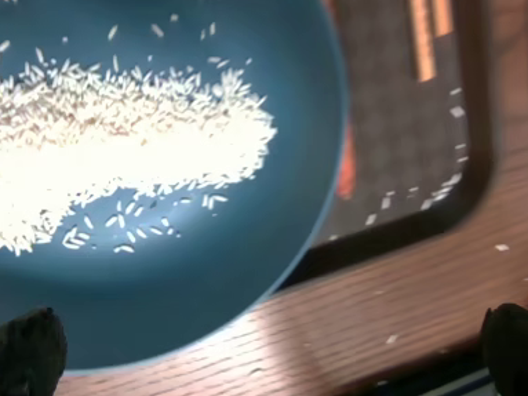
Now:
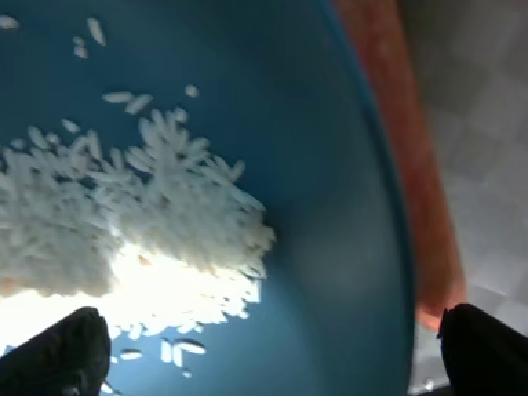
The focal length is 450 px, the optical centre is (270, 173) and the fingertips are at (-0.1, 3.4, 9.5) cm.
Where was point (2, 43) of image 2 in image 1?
[167, 26]
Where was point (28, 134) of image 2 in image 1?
[169, 69]
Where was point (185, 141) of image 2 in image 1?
[240, 84]
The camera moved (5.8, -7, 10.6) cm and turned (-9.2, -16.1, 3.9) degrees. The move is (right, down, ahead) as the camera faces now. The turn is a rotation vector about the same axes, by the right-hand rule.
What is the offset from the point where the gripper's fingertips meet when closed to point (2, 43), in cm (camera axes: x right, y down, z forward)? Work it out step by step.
In image 1: (167, 26)
Lens distortion: small
With the camera's turn undone = (167, 26) rotated by (9.2, 16.1, -3.9) degrees = (280, -50)
Disparity in x = 280 - 2 = 278 px
Pixels from centre = 280 - 270 = 10 px
Depth = (focal length * move right - pixels from centre * move ahead) / disparity = (450 * 5.8 - 10 * 10.6) / 278 = (2610 - 106) / 278 = 2504 / 278 = 9.0 cm
Right of the camera = (x - centre x) * depth / focal length = (2 - 270) * 9.0 / 450 = -5.4 cm
Down from the camera = (y - centre y) * depth / focal length = (43 - 173) * 9.0 / 450 = -2.6 cm
From the fingertips = (right, down, depth) - fingertips = (-5.4, -2.6, 9.0) - (-0.1, 3.4, 9.5) = (-5.3, -6.0, -0.5) cm
Is that point where the fingertips would close? no
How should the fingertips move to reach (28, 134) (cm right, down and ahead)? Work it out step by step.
In image 1: (169, 69)
Lens distortion: small
With the camera's turn undone = (169, 69) rotated by (9.2, 16.1, -3.9) degrees = (286, -4)
Disparity in x = 286 - 28 = 258 px
Pixels from centre = 286 - 270 = 16 px
Depth = (focal length * move right - pixels from centre * move ahead) / disparity = (450 * 5.8 - 16 * 10.6) / 258 = (2610 - 169.6) / 258 = 2440.4 / 258 = 9.5 cm
Right of the camera = (x - centre x) * depth / focal length = (28 - 270) * 9.5 / 450 = -5.1 cm
Down from the camera = (y - centre y) * depth / focal length = (134 - 173) * 9.5 / 450 = -0.8 cm
From the fingertips = (right, down, depth) - fingertips = (-5.1, -0.8, 9.5) - (-0.1, 3.4, 9.5) = (-5.0, -4.2, 0.0) cm
Is that point where the fingertips would close? no
